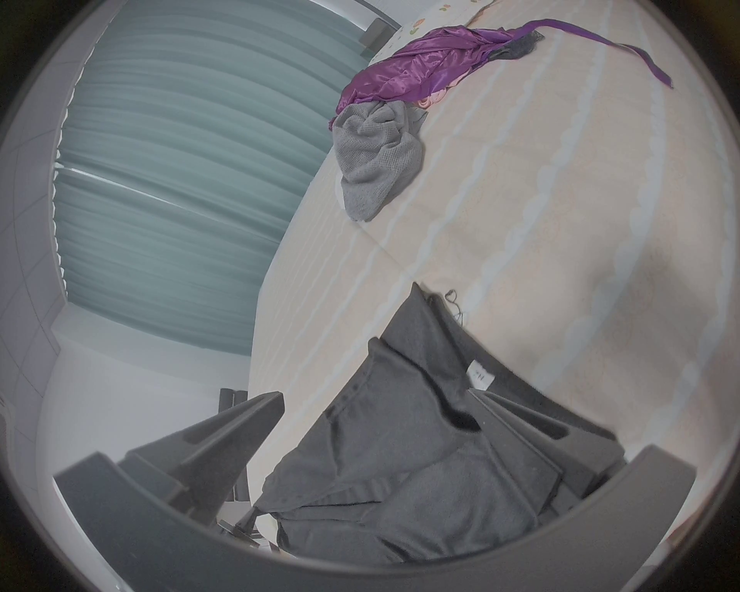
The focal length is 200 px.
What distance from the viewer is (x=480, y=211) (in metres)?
0.159

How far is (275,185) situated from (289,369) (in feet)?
4.372

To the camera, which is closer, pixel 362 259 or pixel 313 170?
pixel 362 259

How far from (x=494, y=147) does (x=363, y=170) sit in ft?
0.570

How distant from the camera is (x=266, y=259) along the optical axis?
1.572 m

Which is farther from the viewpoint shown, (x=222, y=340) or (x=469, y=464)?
(x=222, y=340)

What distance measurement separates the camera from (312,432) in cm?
26.4

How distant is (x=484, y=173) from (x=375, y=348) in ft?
0.684

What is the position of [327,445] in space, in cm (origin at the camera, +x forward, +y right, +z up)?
(22.2, -5.6, -19.7)

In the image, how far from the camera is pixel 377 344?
198mm

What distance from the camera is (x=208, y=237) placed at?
1.268 meters

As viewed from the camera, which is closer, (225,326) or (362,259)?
(362,259)

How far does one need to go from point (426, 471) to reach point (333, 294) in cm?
28.4

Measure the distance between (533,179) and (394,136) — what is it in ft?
0.670

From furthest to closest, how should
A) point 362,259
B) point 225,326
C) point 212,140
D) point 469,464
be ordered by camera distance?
point 225,326, point 212,140, point 362,259, point 469,464

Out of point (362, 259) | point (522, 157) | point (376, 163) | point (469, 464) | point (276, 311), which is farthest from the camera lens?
point (276, 311)

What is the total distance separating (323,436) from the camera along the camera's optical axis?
23.4 cm

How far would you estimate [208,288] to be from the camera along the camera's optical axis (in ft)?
5.044

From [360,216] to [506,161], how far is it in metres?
0.223

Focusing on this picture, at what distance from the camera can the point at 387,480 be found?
0.142 metres

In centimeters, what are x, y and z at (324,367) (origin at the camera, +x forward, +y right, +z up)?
(30.3, -7.2, -11.4)

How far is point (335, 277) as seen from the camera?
0.361 metres

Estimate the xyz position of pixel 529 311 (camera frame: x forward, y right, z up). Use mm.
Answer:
(111, 107, -11)
